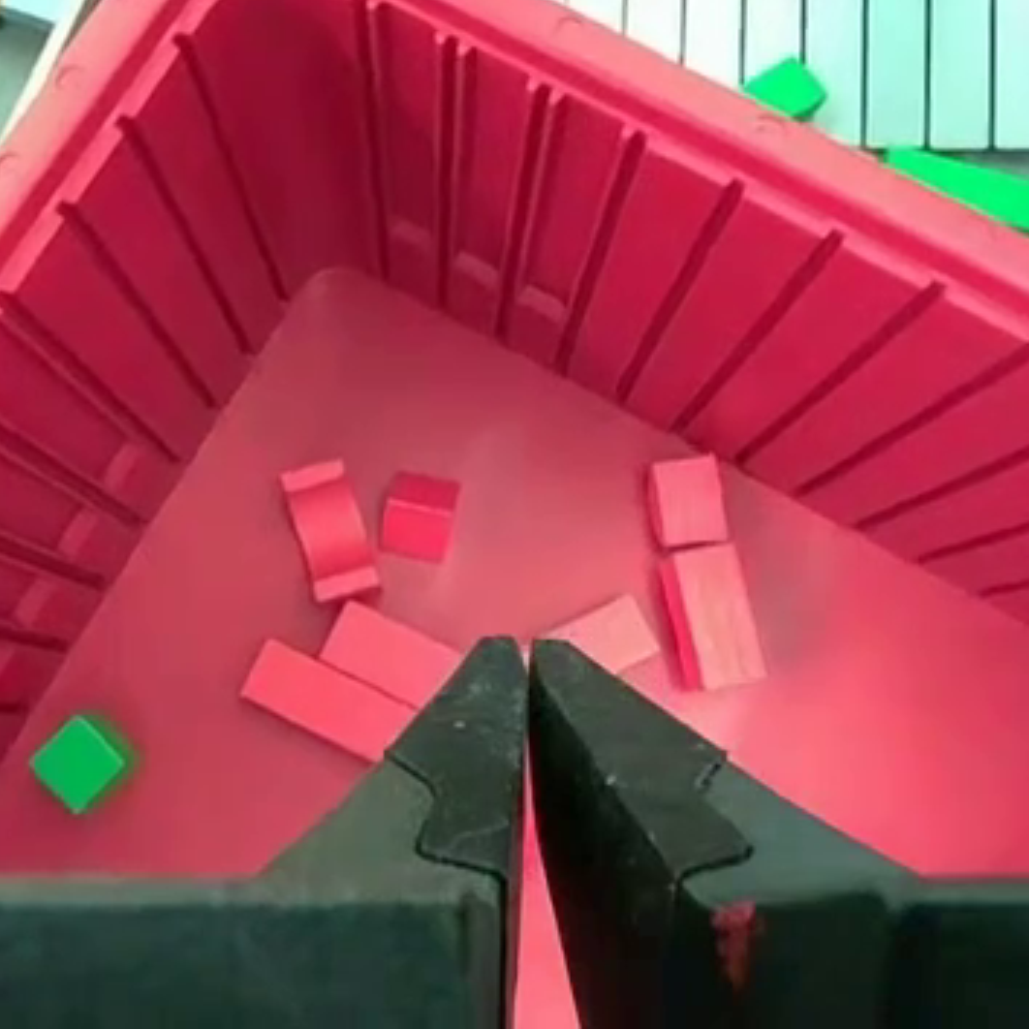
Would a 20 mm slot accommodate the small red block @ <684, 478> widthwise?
no
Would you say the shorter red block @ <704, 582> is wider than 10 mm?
yes
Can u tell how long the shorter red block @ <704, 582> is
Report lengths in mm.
about 62 mm
